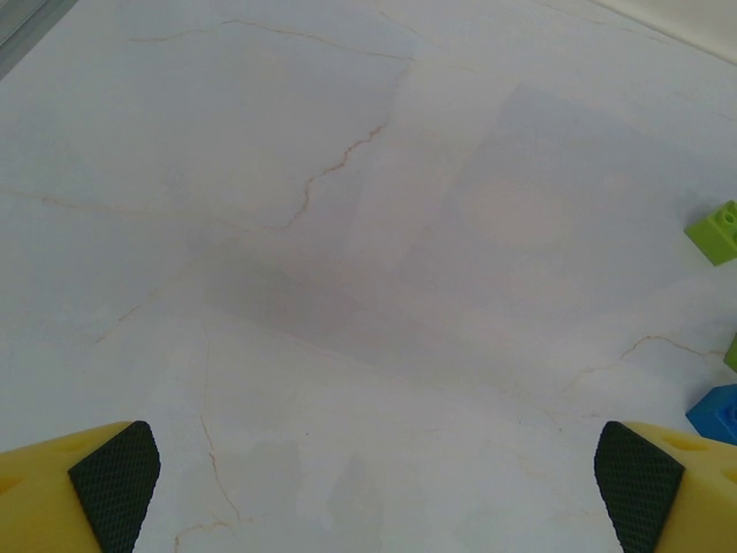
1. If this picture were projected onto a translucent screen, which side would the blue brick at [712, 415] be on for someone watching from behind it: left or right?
left
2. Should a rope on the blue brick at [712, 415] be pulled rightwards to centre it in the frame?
no
